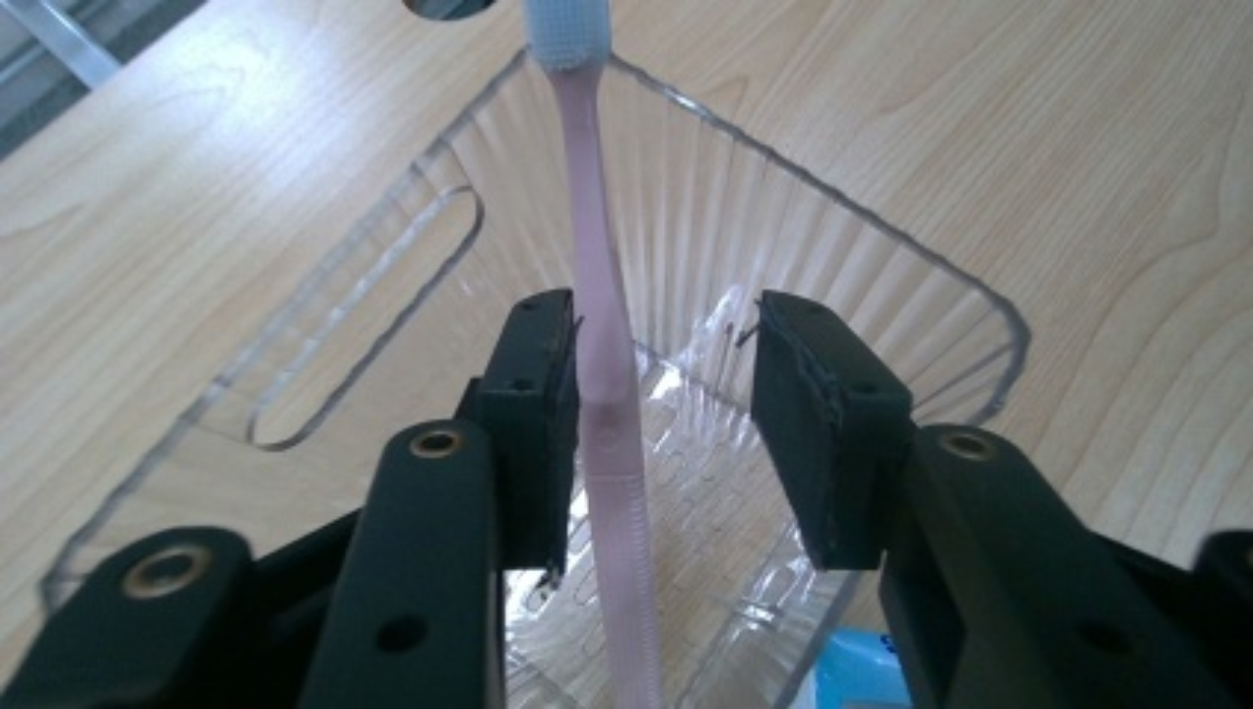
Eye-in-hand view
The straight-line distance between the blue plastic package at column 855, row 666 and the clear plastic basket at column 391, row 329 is seventeen centimetres.
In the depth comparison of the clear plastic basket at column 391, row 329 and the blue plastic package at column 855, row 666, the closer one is the blue plastic package.
